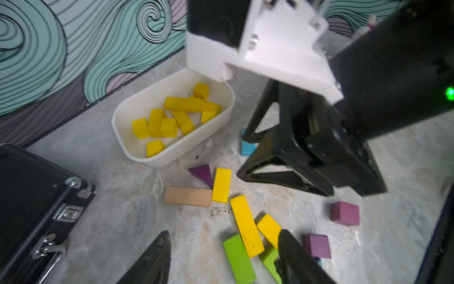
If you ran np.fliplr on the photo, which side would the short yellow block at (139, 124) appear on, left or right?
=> Right.
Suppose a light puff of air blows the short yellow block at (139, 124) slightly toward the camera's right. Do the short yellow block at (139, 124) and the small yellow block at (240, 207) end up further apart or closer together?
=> Closer together.
